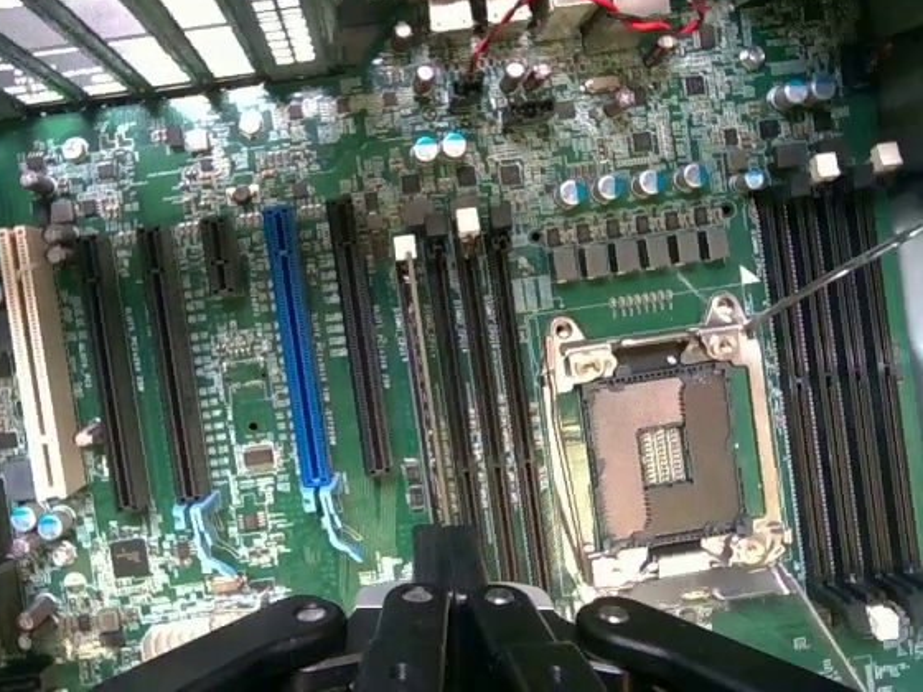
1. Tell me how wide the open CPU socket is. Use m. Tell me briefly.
0.078 m wide.
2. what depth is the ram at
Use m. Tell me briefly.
I'd estimate 0.216 m.
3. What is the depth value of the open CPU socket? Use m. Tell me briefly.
0.220 m or so.
